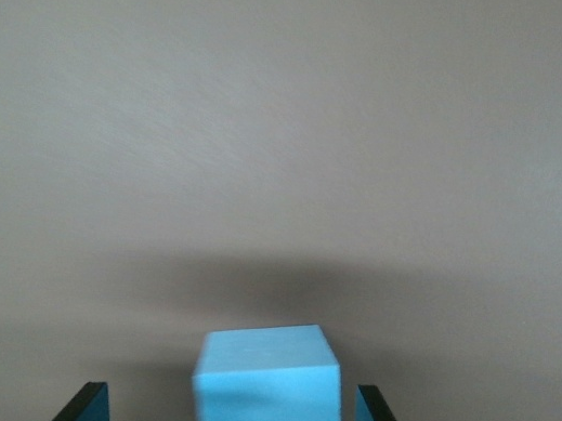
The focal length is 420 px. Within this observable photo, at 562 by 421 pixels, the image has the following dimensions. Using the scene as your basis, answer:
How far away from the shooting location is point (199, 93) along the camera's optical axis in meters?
0.232

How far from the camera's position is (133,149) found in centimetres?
23.1

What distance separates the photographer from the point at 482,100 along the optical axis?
0.243 m

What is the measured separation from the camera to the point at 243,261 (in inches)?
9.38

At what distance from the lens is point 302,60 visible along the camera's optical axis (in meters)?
0.236

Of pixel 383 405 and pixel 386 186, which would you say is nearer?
pixel 383 405

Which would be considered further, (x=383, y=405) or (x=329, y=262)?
(x=329, y=262)

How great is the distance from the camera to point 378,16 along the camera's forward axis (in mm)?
239

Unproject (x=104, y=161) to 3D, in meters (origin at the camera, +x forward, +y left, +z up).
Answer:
(0.230, 0.098, 0.027)

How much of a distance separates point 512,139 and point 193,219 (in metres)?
0.186

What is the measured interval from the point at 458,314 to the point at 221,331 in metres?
0.137

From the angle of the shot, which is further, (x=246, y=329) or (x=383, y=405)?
(x=246, y=329)

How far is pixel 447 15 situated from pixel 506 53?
39 mm

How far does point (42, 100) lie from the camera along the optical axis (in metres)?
0.225

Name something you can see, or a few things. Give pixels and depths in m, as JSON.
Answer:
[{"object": "blue block", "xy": [268, 404], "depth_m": 0.159}]

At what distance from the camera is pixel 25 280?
22.8 centimetres

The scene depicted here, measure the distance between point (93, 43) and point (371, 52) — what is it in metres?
0.152

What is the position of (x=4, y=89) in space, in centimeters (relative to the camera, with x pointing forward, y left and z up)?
(22.3, 15.0, 6.6)
